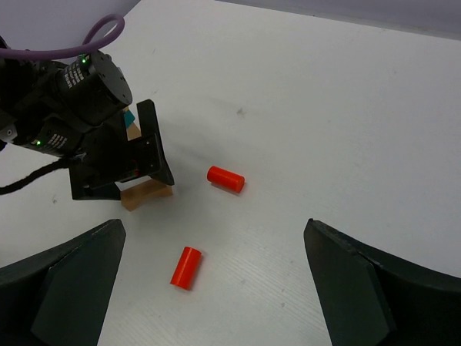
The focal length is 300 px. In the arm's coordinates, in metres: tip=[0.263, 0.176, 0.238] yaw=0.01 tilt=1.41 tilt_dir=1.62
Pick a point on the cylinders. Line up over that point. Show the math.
Cylinders: pixel (186, 267)
Spot straight below the gripper: (270, 307)
Gap right in the image ~ -0.097 m
Gap up in the image ~ 0.047 m
Image right, in the arm's axes = (cos(yaw), sin(yaw)) = (cos(0.01), sin(0.01)) = (1.000, 0.010)
Image up, in the arm's axes = (-sin(yaw), cos(yaw)) = (-0.010, 1.000)
Move = gap right * image right + gap up * image up = -0.097 * (1.000, 0.010) + 0.047 * (-0.010, 1.000) = (-0.097, 0.046) m
New position = tip + move = (0.263, 0.176) + (-0.097, 0.046) = (0.166, 0.222) m
Distance to move = sqrt((-0.097)**2 + 0.046**2) = 0.107 m
Lined up before moving (within 0.02 m)? 0.107 >= 0.02, so no
